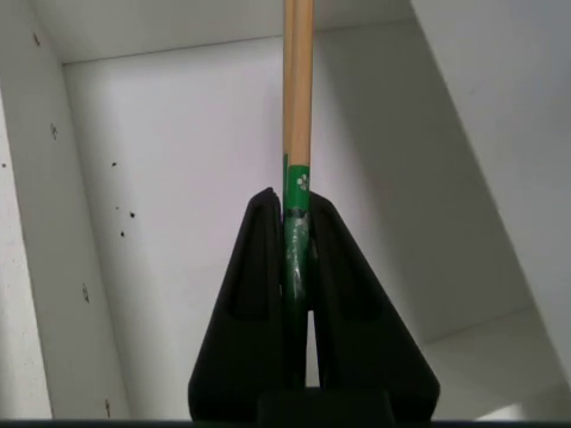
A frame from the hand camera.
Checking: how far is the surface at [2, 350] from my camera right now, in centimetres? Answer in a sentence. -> Seen from the camera, the surface at [2, 350] lies at a depth of 12.6 cm.
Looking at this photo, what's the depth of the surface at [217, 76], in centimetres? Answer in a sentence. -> Looking through the camera, the surface at [217, 76] is about 30.3 cm away.
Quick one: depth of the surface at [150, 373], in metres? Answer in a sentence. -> From where the picture was taken, the surface at [150, 373] is about 0.250 m away.
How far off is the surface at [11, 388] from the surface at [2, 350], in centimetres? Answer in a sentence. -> From the surface at [2, 350] to the surface at [11, 388] it is 1.3 cm.
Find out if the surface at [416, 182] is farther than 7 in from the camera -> yes
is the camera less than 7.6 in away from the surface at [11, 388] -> yes
